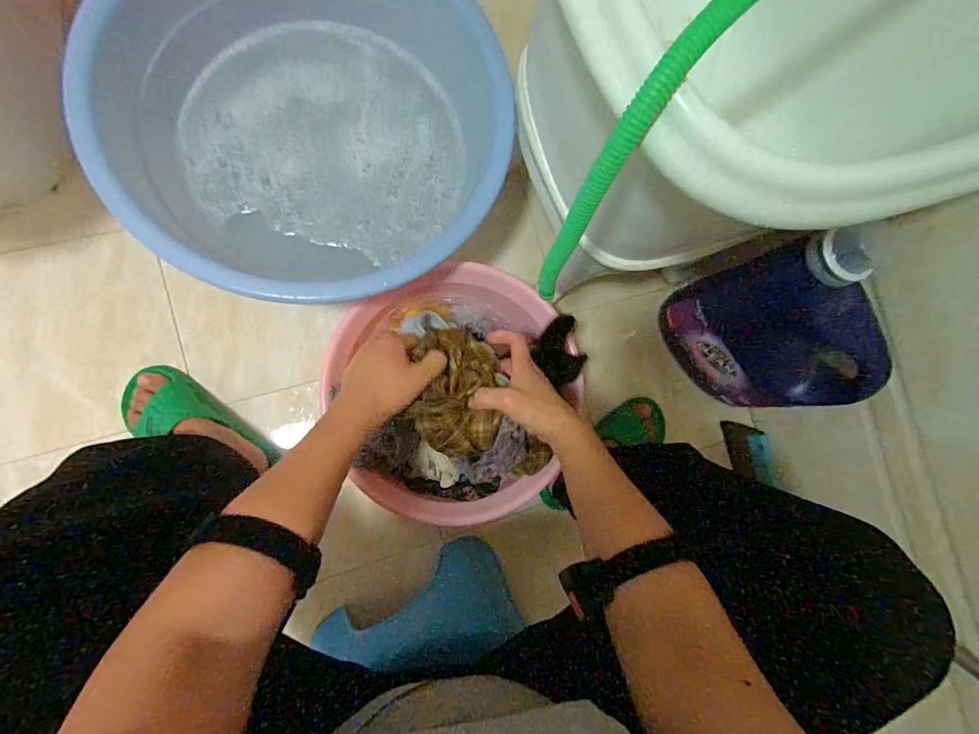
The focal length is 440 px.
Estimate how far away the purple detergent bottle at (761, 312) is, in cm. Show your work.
Opposite edges: (658, 324), (880, 324)
True size ≈ 30.7 cm
Apparent size = 880 − 658 = 222 px
Depth = focal length × true size / apparent size = 440 × 30.7 / 222 = 60.8 cm
